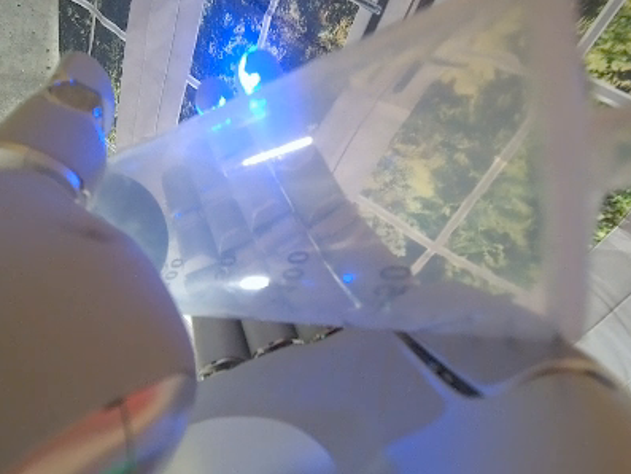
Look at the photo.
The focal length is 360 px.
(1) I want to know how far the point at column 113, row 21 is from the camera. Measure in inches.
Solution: 23.7 in
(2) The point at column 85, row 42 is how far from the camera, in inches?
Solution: 25.7 in
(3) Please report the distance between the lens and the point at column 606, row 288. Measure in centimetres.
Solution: 39.1 cm
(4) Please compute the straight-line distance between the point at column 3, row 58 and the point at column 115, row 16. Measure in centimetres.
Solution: 27.1 cm
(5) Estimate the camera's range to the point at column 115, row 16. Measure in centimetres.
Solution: 59.8 cm
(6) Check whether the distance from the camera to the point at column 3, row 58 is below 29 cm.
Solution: Nope
